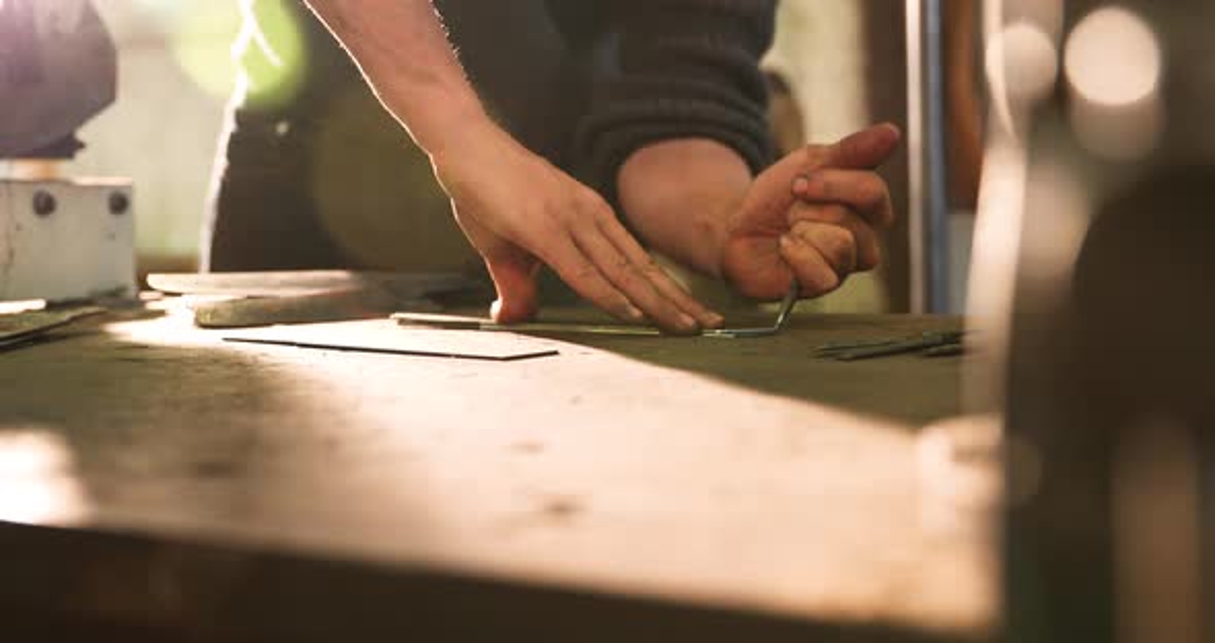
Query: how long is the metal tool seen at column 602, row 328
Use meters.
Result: Around 0.230 m
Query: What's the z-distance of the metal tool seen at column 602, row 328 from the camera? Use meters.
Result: Around 1.089 m
